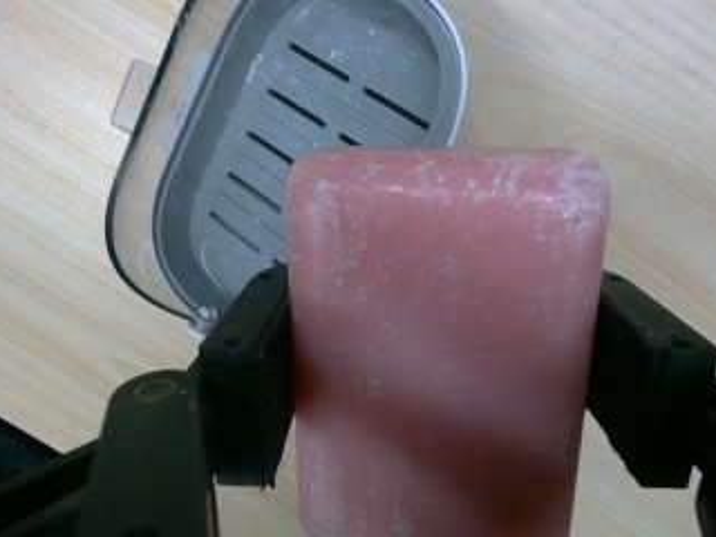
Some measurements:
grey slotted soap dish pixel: 258,146
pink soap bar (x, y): 446,336
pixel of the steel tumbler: No steel tumbler in view.
